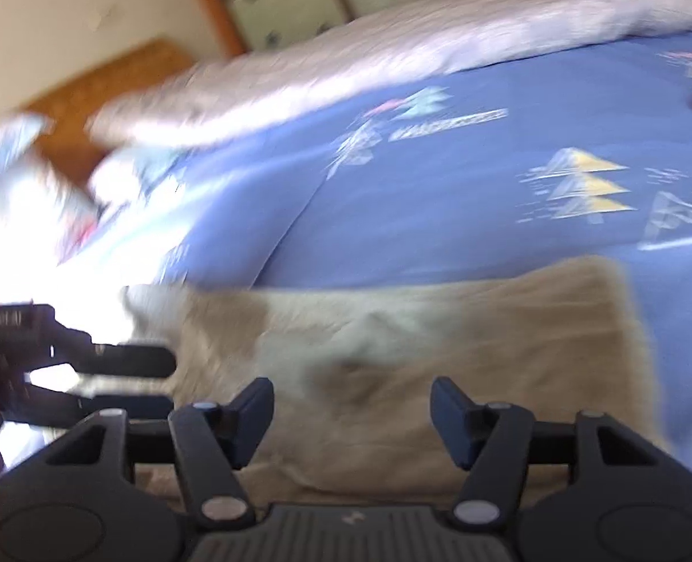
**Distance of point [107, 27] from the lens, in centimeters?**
146.7 centimeters.

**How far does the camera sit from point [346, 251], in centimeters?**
40.8 centimeters.

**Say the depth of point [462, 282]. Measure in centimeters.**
30.2 centimeters.

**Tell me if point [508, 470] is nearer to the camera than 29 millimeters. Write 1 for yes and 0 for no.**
0

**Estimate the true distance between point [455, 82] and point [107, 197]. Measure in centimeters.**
96.2 centimeters.

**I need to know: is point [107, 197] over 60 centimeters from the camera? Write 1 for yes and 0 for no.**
1

